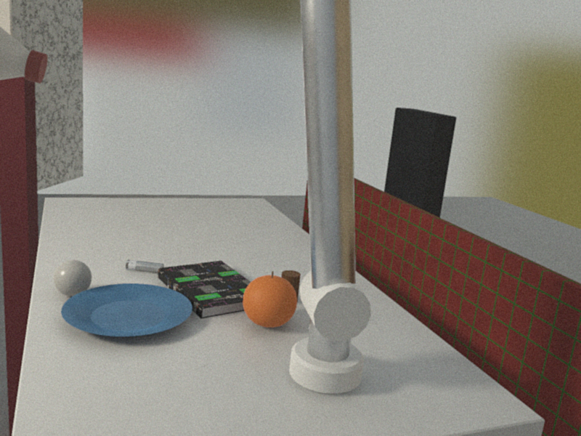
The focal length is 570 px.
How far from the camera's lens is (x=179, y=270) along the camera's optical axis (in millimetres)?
1000

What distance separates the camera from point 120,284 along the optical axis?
0.919 meters

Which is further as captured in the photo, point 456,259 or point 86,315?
point 456,259

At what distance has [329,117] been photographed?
0.618 meters

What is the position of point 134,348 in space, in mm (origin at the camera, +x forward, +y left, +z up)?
(759, 207, -173)

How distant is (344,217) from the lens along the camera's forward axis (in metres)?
0.654

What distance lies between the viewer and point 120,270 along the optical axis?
3.347 feet

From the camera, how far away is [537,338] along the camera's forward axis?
34.33 inches

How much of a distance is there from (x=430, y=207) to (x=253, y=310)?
166.6cm

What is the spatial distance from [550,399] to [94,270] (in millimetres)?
771

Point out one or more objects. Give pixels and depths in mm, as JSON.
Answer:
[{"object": "book", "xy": [207, 287], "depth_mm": 940}, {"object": "battery", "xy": [143, 266], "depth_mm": 1016}, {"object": "ball", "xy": [72, 277], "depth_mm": 869}, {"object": "plate", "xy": [126, 309], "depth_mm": 860}]

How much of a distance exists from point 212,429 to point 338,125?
0.353 metres

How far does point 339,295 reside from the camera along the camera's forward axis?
2.184ft

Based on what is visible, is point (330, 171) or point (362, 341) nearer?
point (330, 171)

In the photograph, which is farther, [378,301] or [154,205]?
[154,205]

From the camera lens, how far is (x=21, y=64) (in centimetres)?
55.6

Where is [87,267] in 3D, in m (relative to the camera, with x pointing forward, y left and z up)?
(0.895, 0.318, -0.078)

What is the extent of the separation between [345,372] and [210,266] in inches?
16.45
